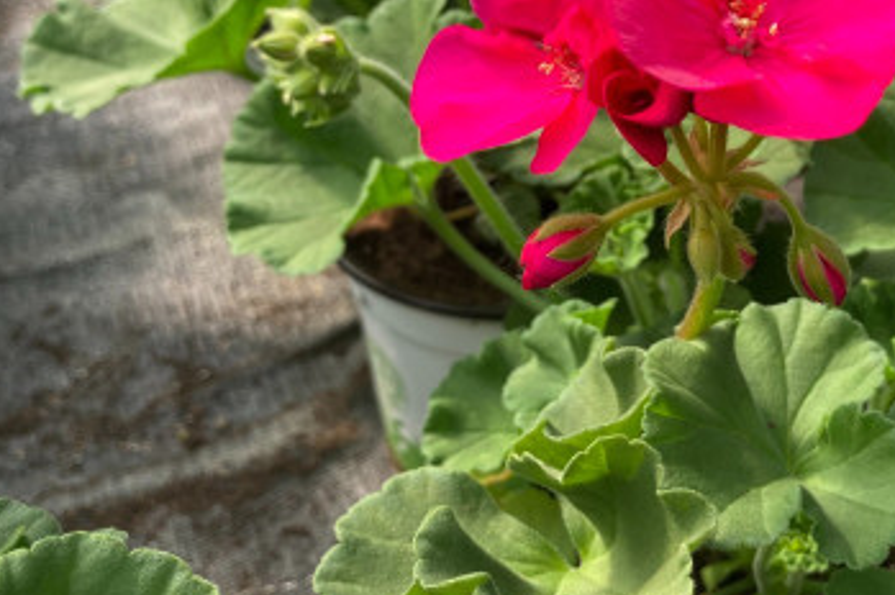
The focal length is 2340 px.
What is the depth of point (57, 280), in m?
0.829
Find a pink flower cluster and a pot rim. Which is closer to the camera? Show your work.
Pink flower cluster: at (683, 8), depth ≈ 42.8 cm
Pot rim: at (416, 298), depth ≈ 64.0 cm
Comparison: 42.8 < 64.0
Closer: pink flower cluster
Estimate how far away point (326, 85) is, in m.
0.560
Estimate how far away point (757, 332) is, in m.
0.482
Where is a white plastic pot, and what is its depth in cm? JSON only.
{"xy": [411, 352], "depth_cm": 66.2}
